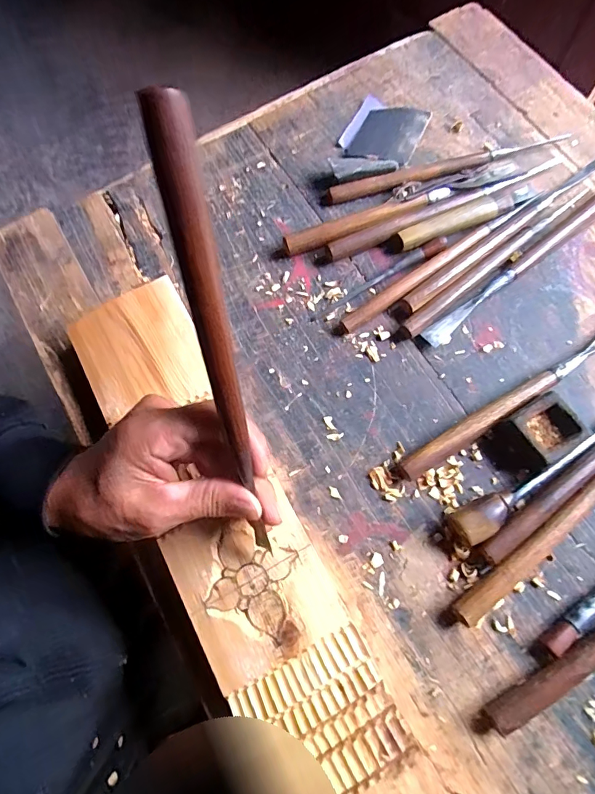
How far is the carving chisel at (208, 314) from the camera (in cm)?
22.7
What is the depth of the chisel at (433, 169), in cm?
44.5
